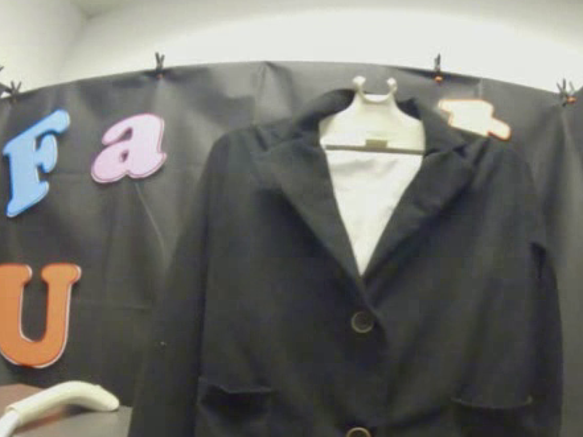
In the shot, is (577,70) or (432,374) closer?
(432,374)

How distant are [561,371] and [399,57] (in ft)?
3.579

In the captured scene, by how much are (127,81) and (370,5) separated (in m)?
0.852

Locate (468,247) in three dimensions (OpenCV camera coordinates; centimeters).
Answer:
(19.2, 2.9, 43.7)

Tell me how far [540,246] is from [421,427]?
0.272 m

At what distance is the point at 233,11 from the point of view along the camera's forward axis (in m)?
1.380

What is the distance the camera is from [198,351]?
382 millimetres

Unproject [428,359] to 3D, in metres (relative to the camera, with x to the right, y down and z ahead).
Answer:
(0.134, 0.152, 0.375)

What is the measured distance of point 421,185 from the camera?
46.1cm

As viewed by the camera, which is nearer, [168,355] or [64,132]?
[168,355]

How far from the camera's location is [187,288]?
1.368 feet

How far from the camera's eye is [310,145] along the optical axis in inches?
19.73

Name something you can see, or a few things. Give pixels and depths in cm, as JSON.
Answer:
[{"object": "black blazer", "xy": [358, 363], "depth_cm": 37.3}]

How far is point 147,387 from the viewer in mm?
360

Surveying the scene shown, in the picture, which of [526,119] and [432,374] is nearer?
[432,374]

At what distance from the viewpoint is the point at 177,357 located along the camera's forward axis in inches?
14.79

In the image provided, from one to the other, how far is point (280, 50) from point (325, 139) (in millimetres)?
844

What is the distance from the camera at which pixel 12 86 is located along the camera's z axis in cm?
117.4
